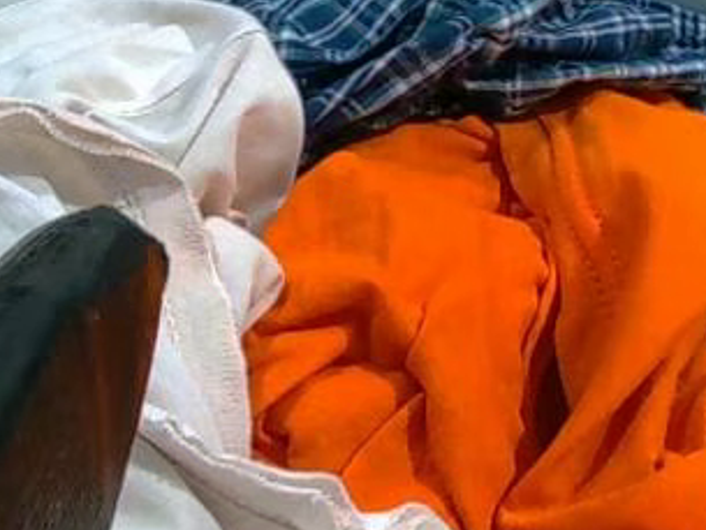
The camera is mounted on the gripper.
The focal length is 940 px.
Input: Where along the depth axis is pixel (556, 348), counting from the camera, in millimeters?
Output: 234 mm
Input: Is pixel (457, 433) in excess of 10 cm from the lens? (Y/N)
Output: Y
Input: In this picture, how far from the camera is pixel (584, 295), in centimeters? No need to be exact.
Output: 23 cm
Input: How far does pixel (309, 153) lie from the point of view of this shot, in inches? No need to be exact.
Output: 10 in
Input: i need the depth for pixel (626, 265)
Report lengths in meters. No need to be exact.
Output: 0.22 m
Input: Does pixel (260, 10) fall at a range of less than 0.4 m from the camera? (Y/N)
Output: Y
